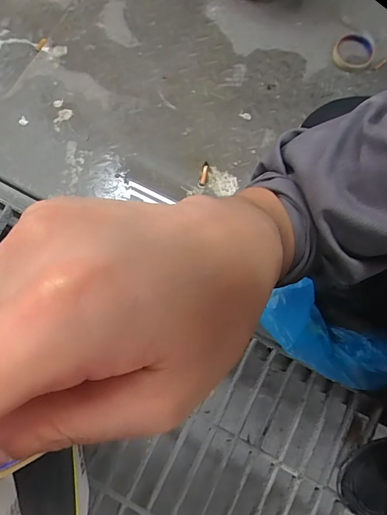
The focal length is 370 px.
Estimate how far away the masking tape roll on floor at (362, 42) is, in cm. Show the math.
Endpoints: (332, 53), (374, 53)
Physical span ≈ 9.0 cm
Apparent span = 374 - 332 = 42 px
Depth = focal length · physical span / apparent span = 370 · 9.0 / 42 = 79.3 cm
